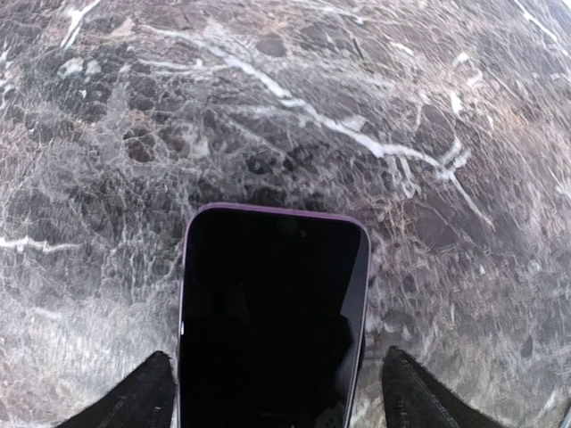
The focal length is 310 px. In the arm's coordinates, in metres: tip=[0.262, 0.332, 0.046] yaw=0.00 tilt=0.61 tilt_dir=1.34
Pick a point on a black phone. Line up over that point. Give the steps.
Black phone: pixel (274, 293)
Going straight down, the gripper lands at: (272, 356)
Offset right in the picture ~ 0.001 m
Offset up in the picture ~ 0.024 m
Picture right, in the arm's axes = (cos(yaw), sin(yaw)) = (cos(0.00), sin(0.00)) = (1.000, 0.000)
Picture up, in the arm's axes = (-sin(yaw), cos(yaw)) = (0.000, 1.000)
Move = offset right * picture right + offset up * picture up = 0.001 * (1.000, 0.000) + 0.024 * (0.000, 1.000) = (0.001, 0.024) m
Goal = tip + move = (0.262, 0.332) + (0.001, 0.024) = (0.263, 0.356) m
Length of the move = sqrt(0.001**2 + 0.024**2) = 0.024 m
Lined up before moving (within 0.02 m)? 0.024 >= 0.02, so no
